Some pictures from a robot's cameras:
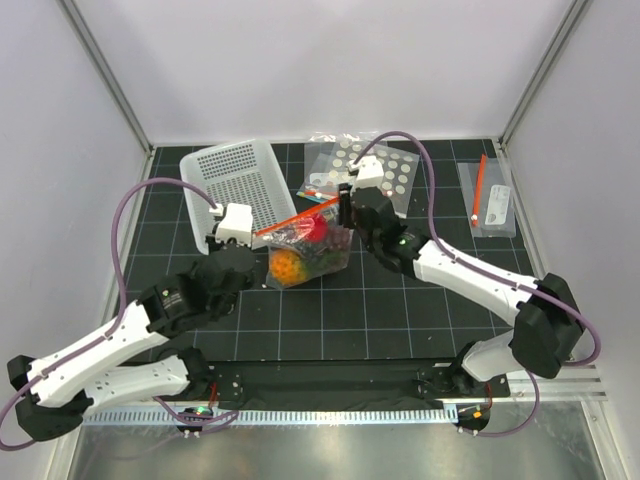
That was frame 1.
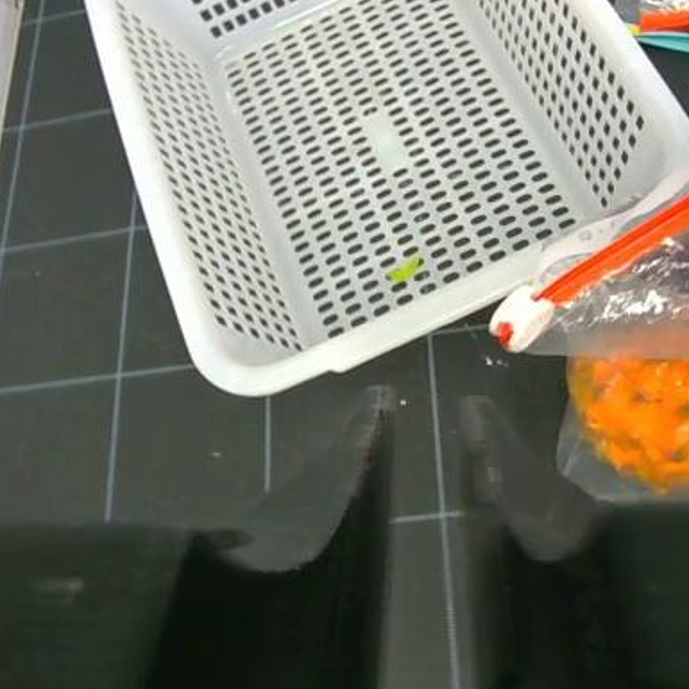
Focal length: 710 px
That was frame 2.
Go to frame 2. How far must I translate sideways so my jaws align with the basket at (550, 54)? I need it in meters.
right 0.070
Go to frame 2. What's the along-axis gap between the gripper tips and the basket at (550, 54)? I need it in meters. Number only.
0.314
